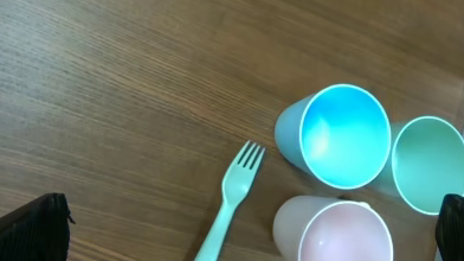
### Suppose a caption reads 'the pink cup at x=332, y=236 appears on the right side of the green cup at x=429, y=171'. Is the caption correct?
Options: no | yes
no

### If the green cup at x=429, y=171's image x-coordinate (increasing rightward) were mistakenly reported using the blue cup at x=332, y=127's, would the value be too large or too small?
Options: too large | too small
too small

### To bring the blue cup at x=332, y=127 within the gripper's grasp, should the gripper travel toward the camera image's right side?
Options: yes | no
yes

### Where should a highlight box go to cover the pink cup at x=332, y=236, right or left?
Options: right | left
right

